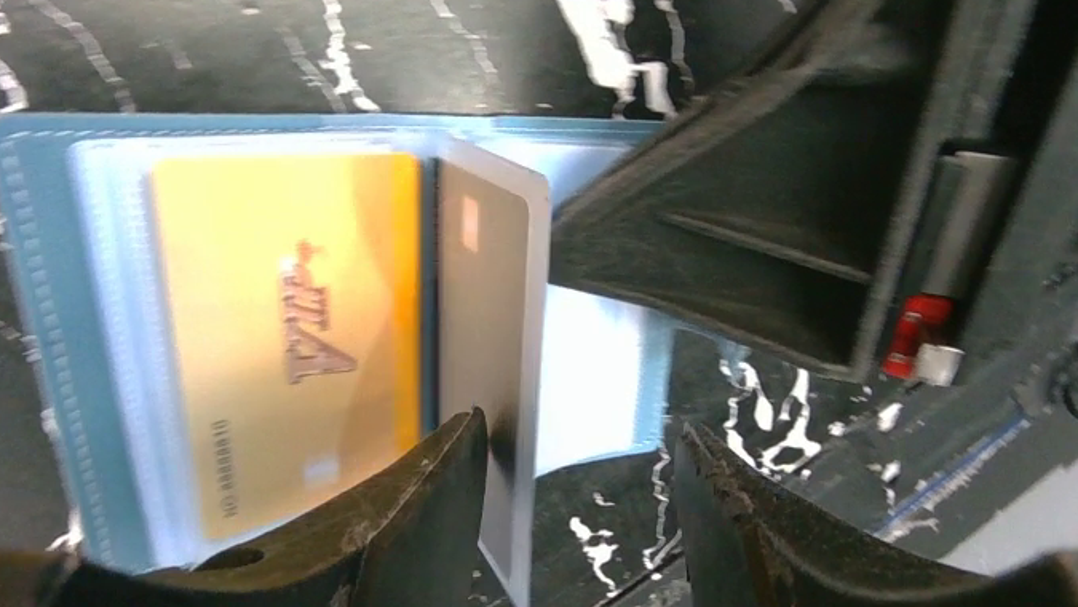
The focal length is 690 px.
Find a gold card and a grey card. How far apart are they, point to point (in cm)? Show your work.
Gold card: at (286, 229), depth ≈ 14.9 cm
Grey card: at (492, 190), depth ≈ 13.4 cm
Offset in the image plane ≈ 4.7 cm
Depth offset = 14.9 - 13.4 = 1.5 cm
Total distance = √(offset in the image plane² + depth offset²) = √(4.7² + 1.5²) = 4.9 cm
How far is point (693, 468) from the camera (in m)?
0.114
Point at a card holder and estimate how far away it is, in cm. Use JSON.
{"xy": [74, 165], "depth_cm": 13.7}
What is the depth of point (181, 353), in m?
0.149
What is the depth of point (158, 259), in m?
0.142
